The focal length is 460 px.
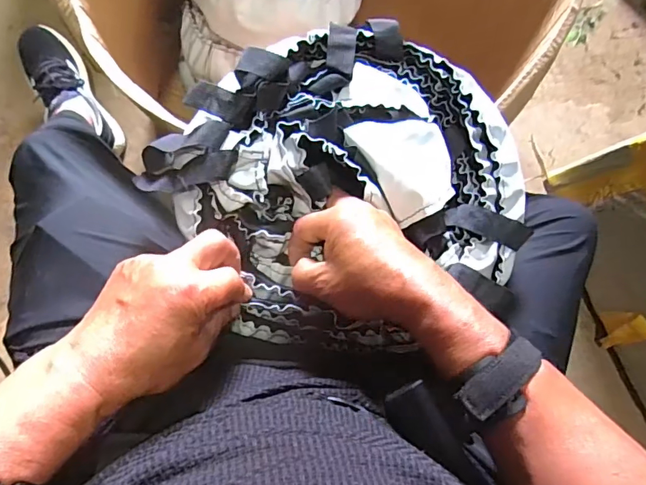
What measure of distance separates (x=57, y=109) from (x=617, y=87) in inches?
48.24

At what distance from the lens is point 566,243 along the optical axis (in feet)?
1.667

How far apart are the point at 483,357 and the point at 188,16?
72.5 cm

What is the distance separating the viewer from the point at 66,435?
25.9cm

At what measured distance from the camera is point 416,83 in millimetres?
430

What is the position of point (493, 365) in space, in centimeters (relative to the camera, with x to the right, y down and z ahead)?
(10.5, 7.5, 28.2)

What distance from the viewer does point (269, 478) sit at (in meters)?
0.211

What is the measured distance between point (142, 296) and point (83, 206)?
20.0cm

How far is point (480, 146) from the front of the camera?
41.6 cm

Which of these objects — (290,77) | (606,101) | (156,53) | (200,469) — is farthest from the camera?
(606,101)

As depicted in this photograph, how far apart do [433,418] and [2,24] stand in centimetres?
112.3

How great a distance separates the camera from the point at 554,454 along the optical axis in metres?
0.264

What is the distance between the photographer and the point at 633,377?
97.6cm

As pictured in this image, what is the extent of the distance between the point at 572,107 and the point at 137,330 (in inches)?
45.00

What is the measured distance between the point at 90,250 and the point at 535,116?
0.990 metres

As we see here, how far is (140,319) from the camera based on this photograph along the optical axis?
0.919 feet

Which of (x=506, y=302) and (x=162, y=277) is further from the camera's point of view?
(x=506, y=302)

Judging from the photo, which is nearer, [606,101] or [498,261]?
[498,261]

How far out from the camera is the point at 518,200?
1.469 feet

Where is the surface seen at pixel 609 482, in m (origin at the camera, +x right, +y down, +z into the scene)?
(0.156, 0.130, 0.250)

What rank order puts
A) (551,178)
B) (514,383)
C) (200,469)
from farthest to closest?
(551,178) > (514,383) > (200,469)

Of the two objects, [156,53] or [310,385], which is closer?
[310,385]

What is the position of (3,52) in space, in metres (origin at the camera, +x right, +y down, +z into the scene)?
(-0.649, -0.387, 0.934)
